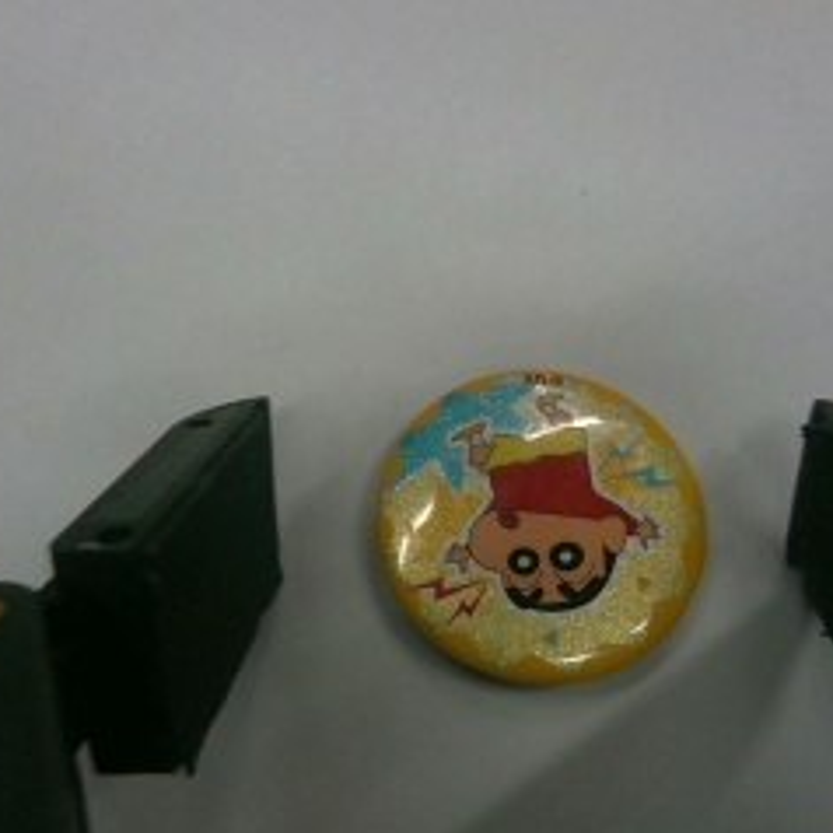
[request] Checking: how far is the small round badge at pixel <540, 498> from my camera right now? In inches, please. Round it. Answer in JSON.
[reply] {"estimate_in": 4}
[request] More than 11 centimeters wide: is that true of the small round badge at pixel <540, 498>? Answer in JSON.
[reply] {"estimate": false}
